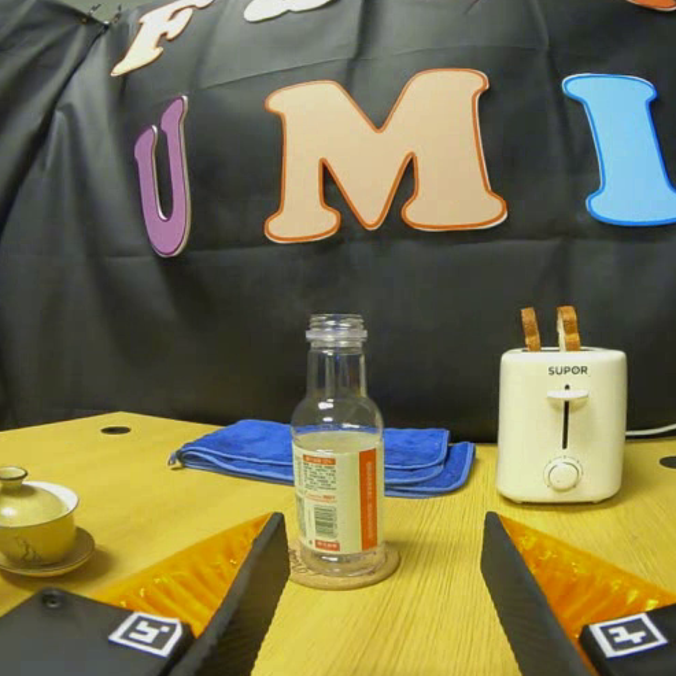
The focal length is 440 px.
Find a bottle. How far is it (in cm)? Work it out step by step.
Position in the image: (335, 421)
Opposite edges: (293, 446), (382, 444)
Apparent size = √((382 - 293)² + (446 - 444)²) = 89 px
True size ≈ 5.6 cm
Depth = focal length · true size / apparent size = 440 · 5.6 / 89 = 27.7 cm
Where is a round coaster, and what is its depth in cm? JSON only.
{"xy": [305, 576], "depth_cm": 25.5}
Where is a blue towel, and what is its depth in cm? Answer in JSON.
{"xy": [244, 449], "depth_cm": 51.8}
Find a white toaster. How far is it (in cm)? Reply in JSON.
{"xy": [561, 387], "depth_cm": 36.7}
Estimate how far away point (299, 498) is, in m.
0.263
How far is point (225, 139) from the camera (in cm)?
68.8
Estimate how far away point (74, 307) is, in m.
0.777
